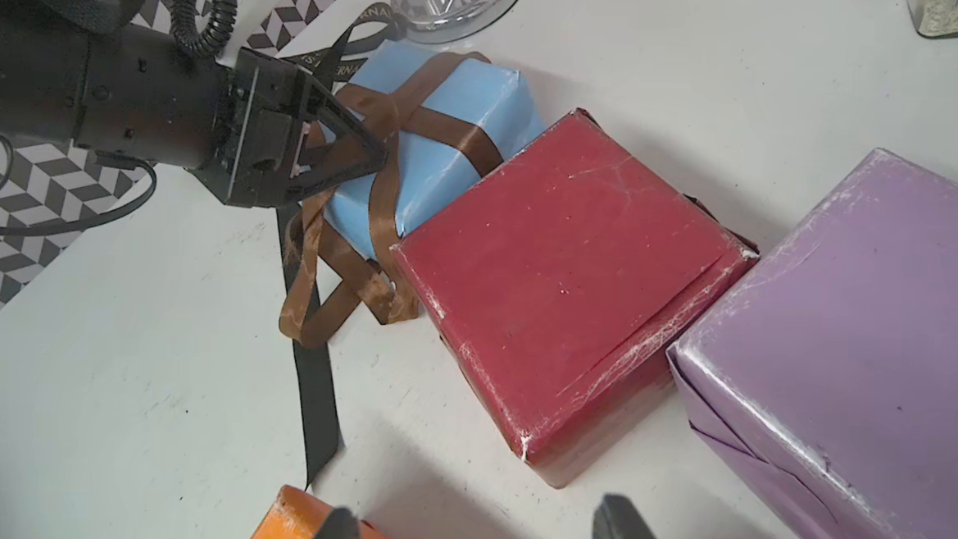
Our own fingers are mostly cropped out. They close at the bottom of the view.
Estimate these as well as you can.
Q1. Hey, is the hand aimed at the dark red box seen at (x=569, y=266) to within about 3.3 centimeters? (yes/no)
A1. no

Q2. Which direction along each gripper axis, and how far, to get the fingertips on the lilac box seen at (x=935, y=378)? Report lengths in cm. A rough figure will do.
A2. The hand-frame displacement from the fingertips to the lilac box seen at (x=935, y=378) is 17 centimeters to the right, 5 centimeters down and 9 centimeters forward.

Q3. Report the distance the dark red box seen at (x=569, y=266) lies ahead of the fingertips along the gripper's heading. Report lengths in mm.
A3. 166 millimeters forward.

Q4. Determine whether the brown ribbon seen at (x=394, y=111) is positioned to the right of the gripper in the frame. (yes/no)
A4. no

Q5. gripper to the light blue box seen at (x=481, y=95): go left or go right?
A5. Should be right.

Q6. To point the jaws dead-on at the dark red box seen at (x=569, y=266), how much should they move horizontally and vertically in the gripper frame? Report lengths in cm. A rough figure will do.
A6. The gripper should go 6 centimeters to the right and 5 centimeters down.

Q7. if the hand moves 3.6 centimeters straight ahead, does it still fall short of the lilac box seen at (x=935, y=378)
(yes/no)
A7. yes

